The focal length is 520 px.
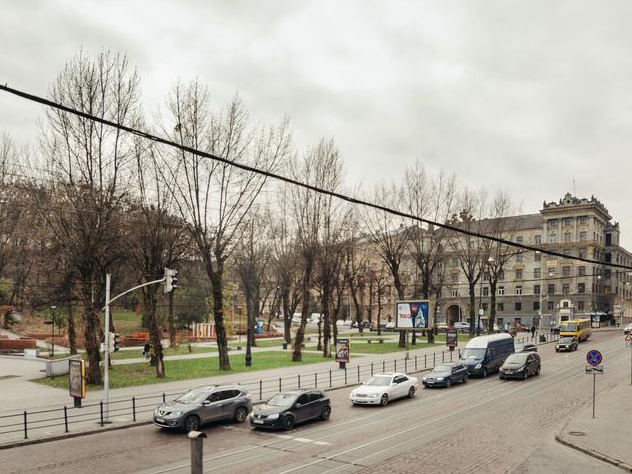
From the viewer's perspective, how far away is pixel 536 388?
1123 inches

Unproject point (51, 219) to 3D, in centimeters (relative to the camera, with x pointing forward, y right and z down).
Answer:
(3243, -1682, -105)

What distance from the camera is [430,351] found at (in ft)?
162

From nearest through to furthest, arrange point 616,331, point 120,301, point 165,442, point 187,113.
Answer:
point 165,442
point 187,113
point 120,301
point 616,331

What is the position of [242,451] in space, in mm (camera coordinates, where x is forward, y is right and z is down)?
(15722, -2307, 6648)

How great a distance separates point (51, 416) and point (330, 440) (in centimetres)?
1189

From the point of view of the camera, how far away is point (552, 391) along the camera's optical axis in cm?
2737

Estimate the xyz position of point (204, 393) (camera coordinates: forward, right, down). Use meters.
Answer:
(19.65, -4.34, 6.06)

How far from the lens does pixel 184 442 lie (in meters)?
17.3

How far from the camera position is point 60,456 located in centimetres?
1529

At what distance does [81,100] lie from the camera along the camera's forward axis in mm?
28641

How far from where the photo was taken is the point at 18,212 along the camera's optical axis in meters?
44.3

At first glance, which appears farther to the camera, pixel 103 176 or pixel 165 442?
pixel 103 176

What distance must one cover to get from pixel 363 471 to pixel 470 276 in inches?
1850

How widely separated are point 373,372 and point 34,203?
90.3ft

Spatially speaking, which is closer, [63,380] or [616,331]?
[63,380]

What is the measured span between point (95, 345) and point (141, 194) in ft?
31.8

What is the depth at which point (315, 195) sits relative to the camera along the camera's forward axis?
4219cm

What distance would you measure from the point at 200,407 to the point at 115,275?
31753 mm

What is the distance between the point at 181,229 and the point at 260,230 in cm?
2302

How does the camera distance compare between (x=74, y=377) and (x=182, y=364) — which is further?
(x=182, y=364)

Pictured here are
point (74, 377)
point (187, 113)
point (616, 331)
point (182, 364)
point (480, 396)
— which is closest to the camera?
point (74, 377)

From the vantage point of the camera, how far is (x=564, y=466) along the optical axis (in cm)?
1436
